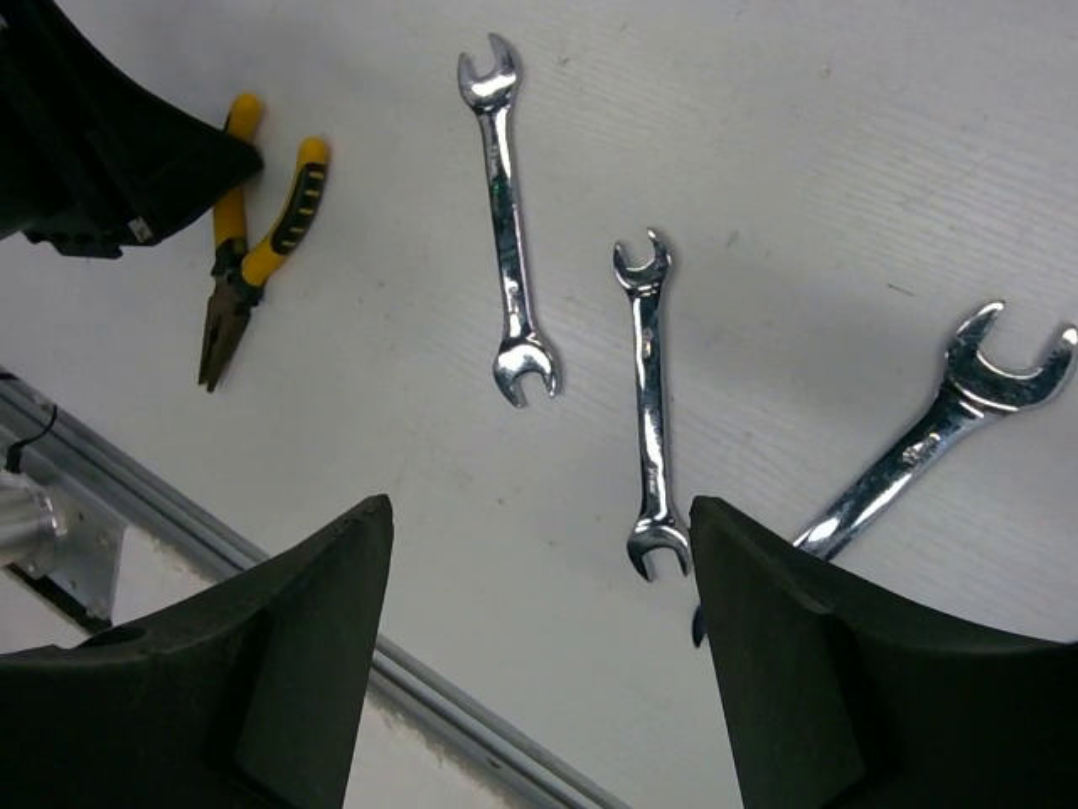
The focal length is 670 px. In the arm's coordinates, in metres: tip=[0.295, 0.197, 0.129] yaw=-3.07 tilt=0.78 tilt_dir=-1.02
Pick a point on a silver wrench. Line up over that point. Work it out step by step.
Silver wrench: at (526, 353)
Going straight down, the gripper lands at: (683, 411)
Error right in the picture ~ -0.071 m
Error up in the picture ~ 0.022 m
Picture right, in the arm's axes = (cos(yaw), sin(yaw)) = (cos(-3.07), sin(-3.07)) = (-0.997, -0.072)
Picture up, in the arm's axes = (-sin(yaw), cos(yaw)) = (0.072, -0.997)
Move = error right * picture right + error up * picture up = -0.071 * (-0.997, -0.072) + 0.022 * (0.072, -0.997) = (0.072, -0.017) m
Goal = tip + move = (0.295, 0.197) + (0.072, -0.017) = (0.367, 0.180) m
Distance to move = sqrt(0.072**2 + (-0.017)**2) = 0.074 m
Already lined up (within 0.02 m)? 0.074 >= 0.02, so no
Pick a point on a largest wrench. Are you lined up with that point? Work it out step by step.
Largest wrench: at (979, 395)
Going straight down, the gripper lands at: (683, 411)
Error right in the picture ~ 0.104 m
Error up in the picture ~ 0.013 m
Picture right, in the arm's axes = (cos(yaw), sin(yaw)) = (cos(-3.07), sin(-3.07)) = (-0.997, -0.072)
Picture up, in the arm's axes = (-sin(yaw), cos(yaw)) = (0.072, -0.997)
Move = error right * picture right + error up * picture up = 0.104 * (-0.997, -0.072) + 0.013 * (0.072, -0.997) = (-0.103, -0.020) m
Goal = tip + move = (0.295, 0.197) + (-0.103, -0.020) = (0.192, 0.177) m
Distance to move = sqrt((-0.103)**2 + (-0.020)**2) = 0.105 m
Lined up (within 0.02 m)? 0.105 >= 0.02, so no
